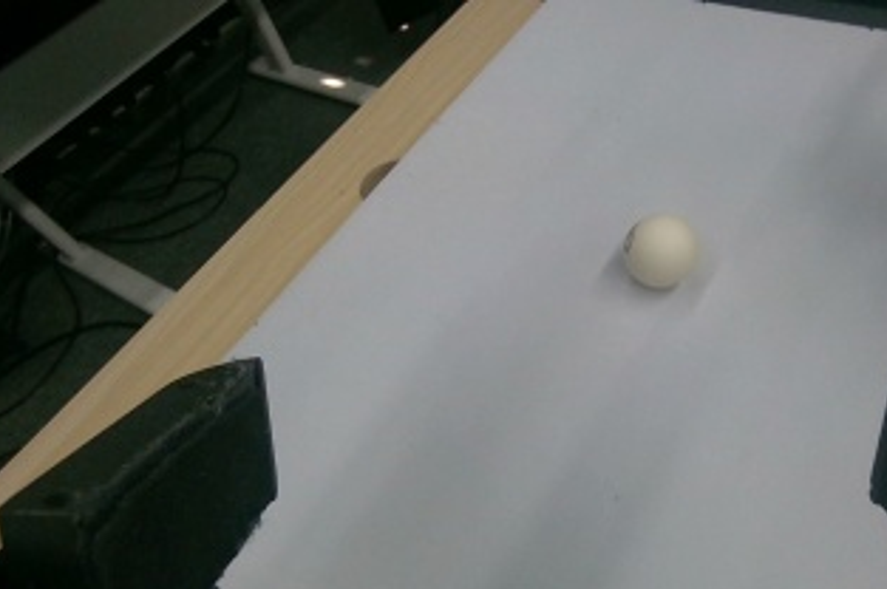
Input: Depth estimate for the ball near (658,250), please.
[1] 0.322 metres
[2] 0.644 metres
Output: 1
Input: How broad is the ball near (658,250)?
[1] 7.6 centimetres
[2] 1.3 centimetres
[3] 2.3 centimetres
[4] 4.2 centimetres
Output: 4
